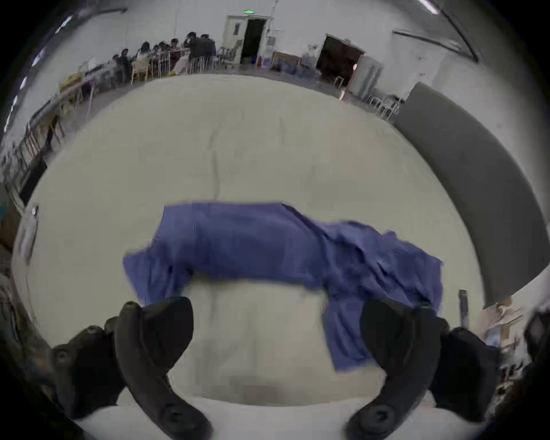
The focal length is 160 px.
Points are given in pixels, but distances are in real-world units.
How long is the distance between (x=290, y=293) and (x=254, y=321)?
0.056 meters

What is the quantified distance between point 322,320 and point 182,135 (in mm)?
455

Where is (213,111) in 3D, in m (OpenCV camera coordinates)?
(-0.189, -0.335, 0.404)

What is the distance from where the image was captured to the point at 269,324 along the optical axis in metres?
0.164

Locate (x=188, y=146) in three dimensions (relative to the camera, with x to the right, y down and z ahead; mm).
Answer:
(-186, -159, 296)

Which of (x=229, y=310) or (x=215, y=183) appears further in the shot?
(x=215, y=183)

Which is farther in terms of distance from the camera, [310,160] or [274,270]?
[310,160]

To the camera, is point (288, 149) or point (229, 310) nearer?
point (229, 310)

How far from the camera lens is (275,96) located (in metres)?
0.582

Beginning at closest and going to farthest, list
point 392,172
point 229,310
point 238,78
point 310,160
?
point 229,310, point 310,160, point 392,172, point 238,78

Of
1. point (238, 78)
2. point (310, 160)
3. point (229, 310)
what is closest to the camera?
point (229, 310)

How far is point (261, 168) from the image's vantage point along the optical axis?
0.298 meters

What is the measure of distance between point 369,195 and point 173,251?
1.264ft

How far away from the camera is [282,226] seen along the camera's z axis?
8.35 inches

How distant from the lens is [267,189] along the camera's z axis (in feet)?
0.891

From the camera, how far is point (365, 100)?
445.7cm

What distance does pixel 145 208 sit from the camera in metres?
0.204

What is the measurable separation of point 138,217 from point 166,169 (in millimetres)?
108

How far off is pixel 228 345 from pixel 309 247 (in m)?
0.157

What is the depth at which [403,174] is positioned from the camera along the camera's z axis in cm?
46.3

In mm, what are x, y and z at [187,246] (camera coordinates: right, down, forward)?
(-103, 30, 171)

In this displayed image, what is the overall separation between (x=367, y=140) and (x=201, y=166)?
60.6 cm

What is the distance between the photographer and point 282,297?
0.609ft
